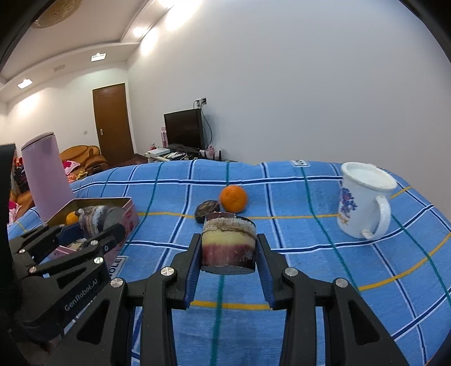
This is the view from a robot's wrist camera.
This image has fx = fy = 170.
### If we cropped this photo down to only its left half, would the part of the blue checked cloth at column 157, row 186 still be in it?
1: yes
2: no
1

### If an editor dragged the two together until they overlapped, respecting occlusion by depth, which of the black television or the orange at column 232, row 197 would stay fully visible?
1: the black television
2: the orange
2

